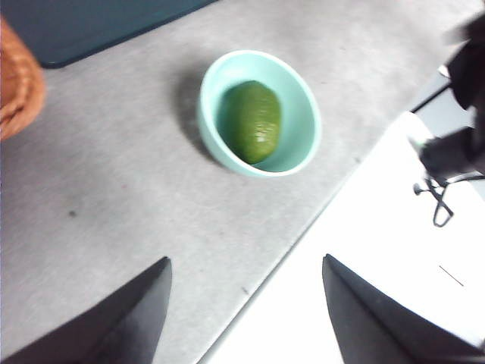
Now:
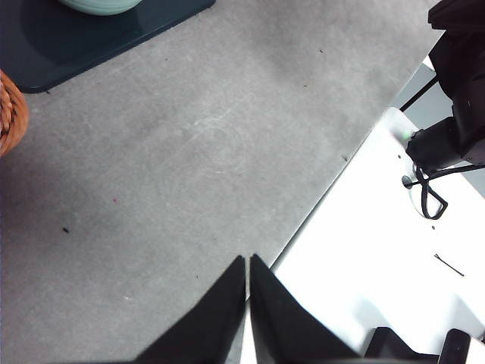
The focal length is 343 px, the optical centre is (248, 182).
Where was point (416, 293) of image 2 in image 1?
[416, 303]
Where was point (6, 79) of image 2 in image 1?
[25, 51]
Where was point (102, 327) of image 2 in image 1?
hidden
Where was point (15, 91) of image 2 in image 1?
[34, 65]
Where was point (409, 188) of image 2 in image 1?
[419, 195]
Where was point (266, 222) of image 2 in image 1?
[274, 220]
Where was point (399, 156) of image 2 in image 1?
[412, 163]
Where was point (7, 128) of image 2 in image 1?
[21, 104]
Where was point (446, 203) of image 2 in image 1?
[453, 213]
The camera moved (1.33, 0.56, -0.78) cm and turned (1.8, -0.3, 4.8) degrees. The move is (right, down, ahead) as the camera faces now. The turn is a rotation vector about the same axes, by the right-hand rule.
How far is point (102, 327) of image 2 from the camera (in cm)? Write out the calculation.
Match in image 1: hidden, so can't triangulate
Depth by eye ≈ 26.1 cm
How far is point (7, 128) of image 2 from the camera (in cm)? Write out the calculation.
Match in image 1: (21, 104)
Lens distortion: small
With the camera's turn undone = (21, 104) rotated by (-1.8, 0.3, -4.8) degrees = (20, 134)
Shift in x = 20 − 7 = 13 px
Pixels from centre = 20 − 248 = -228 px
Depth = (focal length × move right − pixels from centre × move ahead) / shift = (343 × 1.33 − (-228) × (-0.78)) / 13 = (456.19 − 177.84) / 13 = 278.35 / 13 = 21.4 cm
